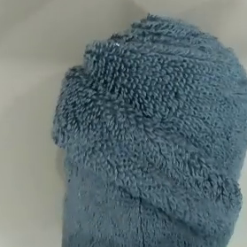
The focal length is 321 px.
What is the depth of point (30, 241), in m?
0.178
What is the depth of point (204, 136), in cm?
10.5
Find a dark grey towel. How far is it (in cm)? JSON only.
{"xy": [154, 217], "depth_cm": 10.9}
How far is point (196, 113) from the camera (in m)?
0.103
